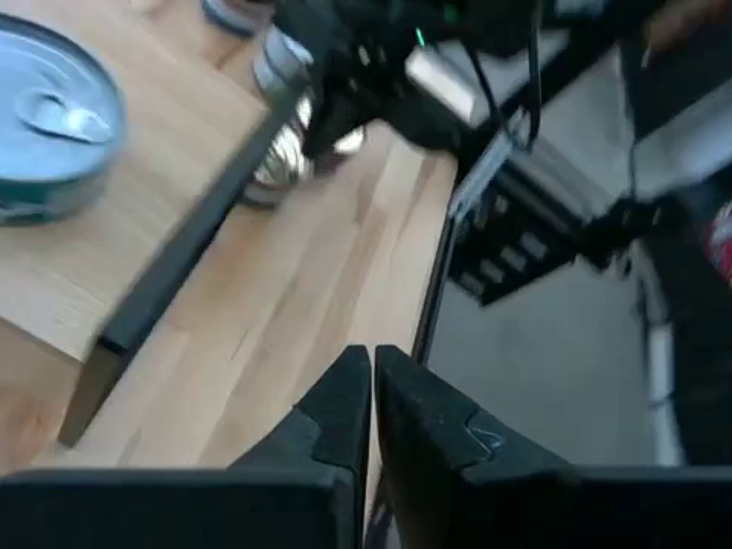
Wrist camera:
Question: Report the depth value at the spot at pixel (589, 302).
Answer: 93.5 inches

Question: Checking: how far is the spot at pixel (403, 321) from the spot at pixel (269, 494)?
Answer: 18.3 inches

Question: State how much farther from the camera the spot at pixel (176, 208) is than the spot at pixel (414, 382).
Answer: 6.0 inches

Question: Compute the depth of the spot at pixel (403, 321) in camera coordinates.
Answer: 19.6 inches

Question: Does the spot at pixel (43, 528) lie beyond 3 inches of the camera? Reply YES or NO.
Answer: NO

